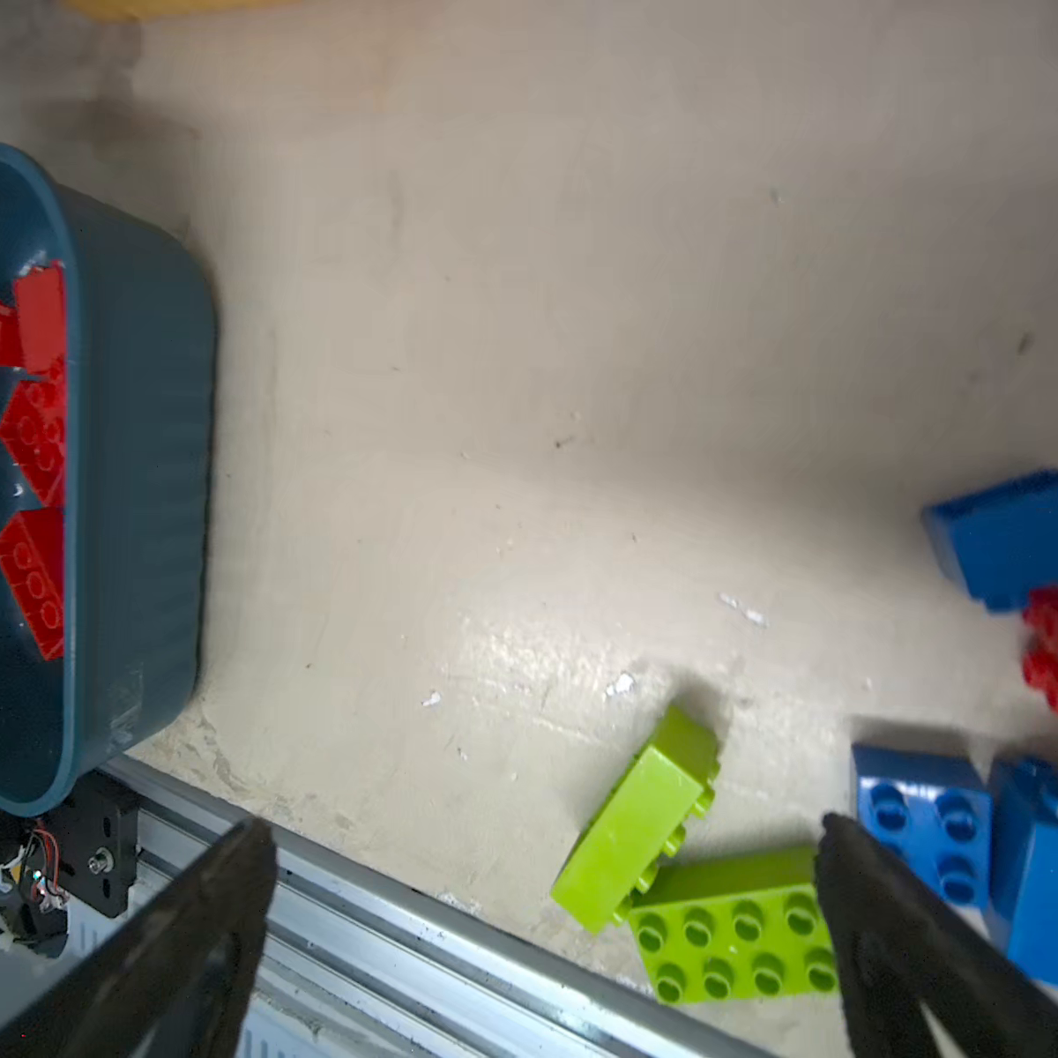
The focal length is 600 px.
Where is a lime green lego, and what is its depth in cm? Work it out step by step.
Position in the image: (665, 787)
Endpoints: (576, 918), (708, 730)
Span in the image = sqrt((708 - 576)**2 + (918 - 730)**2) = 230 px
Physical span ~ 7.2 cm
Distance = focal length * physical span / span in the image = 600 * 7.2 / 230 = 18.8 cm
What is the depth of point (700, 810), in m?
0.181
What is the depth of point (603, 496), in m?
0.208
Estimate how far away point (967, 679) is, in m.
0.172
